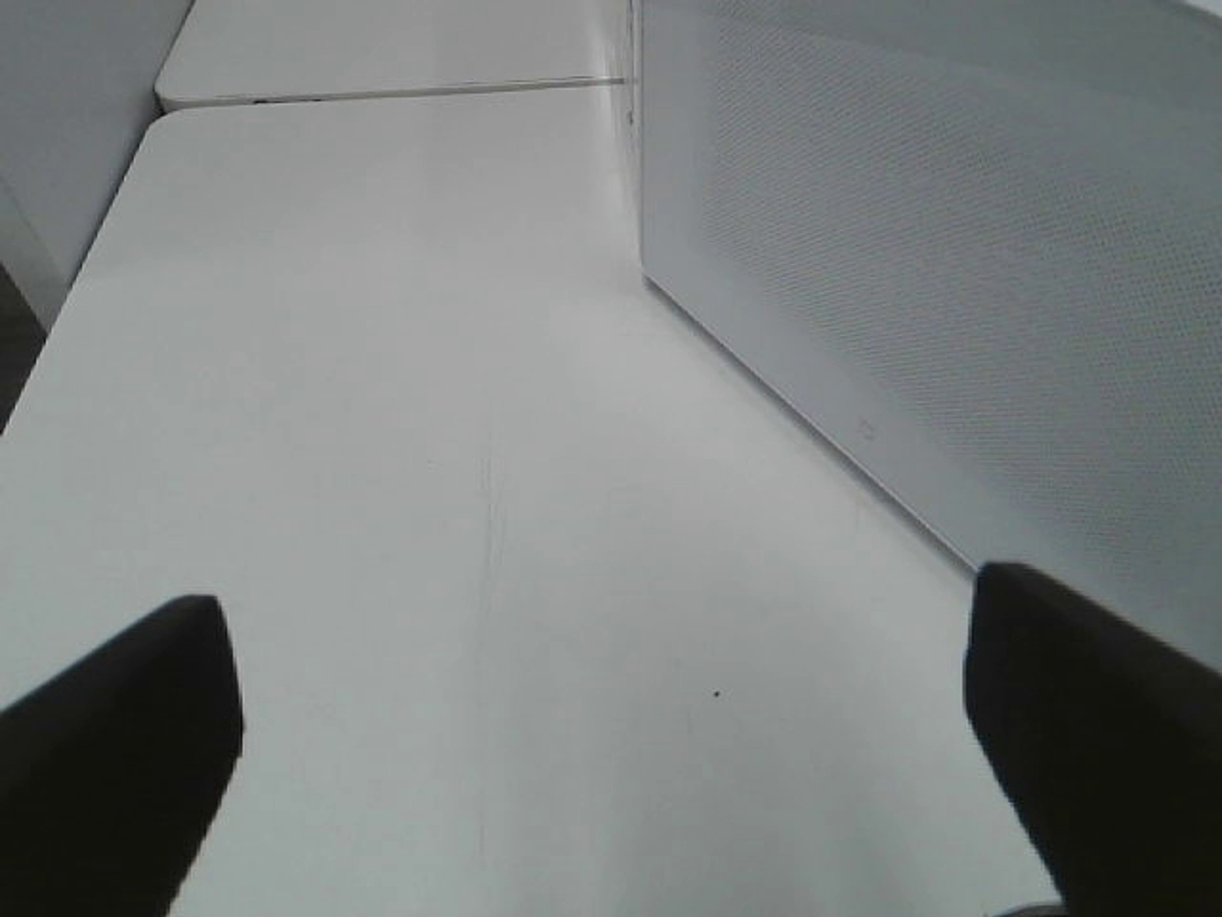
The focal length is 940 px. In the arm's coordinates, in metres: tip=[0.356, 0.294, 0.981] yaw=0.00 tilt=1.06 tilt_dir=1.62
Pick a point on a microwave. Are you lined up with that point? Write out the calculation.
Microwave: at (957, 249)
Going straight down, the gripper lands: below the image
Error right in the image ≈ 0.120 m
Error up in the image ≈ 0.210 m
Image right, in the arm's axes = (cos(yaw), sin(yaw)) = (cos(0.00), sin(0.00)) = (1.000, 0.000)
Image up, in the arm's axes = (-sin(yaw), cos(yaw)) = (0.000, 1.000)
Move = error right × image right + error up × image up = 0.120 × (1.000, 0.000) + 0.210 × (0.000, 1.000) = (0.120, 0.210) m
New position = tip + move = (0.356, 0.294) + (0.120, 0.210) = (0.476, 0.504) m
Distance to move = √(0.120² + 0.210²) = 0.242 m
Lined up (within 0.02 m)? 0.242 ≥ 0.02, so no
